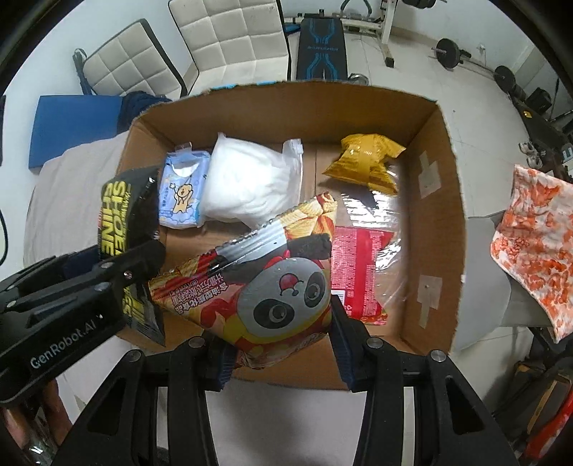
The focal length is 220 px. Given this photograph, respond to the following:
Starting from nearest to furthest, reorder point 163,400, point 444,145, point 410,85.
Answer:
point 444,145 < point 163,400 < point 410,85

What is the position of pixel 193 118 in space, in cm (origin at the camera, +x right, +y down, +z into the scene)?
(-10.7, -14.7, 21.4)

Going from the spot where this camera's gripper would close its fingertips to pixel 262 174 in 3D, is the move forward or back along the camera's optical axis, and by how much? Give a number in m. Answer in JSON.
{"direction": "forward", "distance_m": 0.089}

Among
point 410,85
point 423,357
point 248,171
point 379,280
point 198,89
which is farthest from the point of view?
point 410,85

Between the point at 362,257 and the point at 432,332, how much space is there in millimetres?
106

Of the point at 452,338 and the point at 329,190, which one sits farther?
the point at 329,190

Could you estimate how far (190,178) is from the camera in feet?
0.834

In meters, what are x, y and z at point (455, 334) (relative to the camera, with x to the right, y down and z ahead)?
(0.141, 0.075, 0.130)

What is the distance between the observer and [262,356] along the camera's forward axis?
0.290 ft

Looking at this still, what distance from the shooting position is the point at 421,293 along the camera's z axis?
0.200 metres

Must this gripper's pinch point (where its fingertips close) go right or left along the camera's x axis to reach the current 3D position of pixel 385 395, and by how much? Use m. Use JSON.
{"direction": "right", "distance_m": 0.029}

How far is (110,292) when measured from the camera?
0.216 ft

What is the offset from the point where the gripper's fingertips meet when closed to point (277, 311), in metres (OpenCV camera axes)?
(-0.004, -0.011, -0.047)

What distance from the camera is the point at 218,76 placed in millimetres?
695

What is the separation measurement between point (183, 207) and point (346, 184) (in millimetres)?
204

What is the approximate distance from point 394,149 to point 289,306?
0.216 metres

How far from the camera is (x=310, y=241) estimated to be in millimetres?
86

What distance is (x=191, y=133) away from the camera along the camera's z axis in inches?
9.63

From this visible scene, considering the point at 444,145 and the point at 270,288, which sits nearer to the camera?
the point at 270,288

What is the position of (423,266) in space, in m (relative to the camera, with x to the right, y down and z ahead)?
(0.149, 0.025, 0.203)

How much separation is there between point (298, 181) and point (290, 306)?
0.601 ft

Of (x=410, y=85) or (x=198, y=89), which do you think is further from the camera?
(x=410, y=85)

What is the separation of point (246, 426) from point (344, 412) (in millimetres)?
148

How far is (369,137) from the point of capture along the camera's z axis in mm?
202

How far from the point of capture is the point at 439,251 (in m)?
0.172

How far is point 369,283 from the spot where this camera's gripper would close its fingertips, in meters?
0.117

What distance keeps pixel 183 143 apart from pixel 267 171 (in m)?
0.130
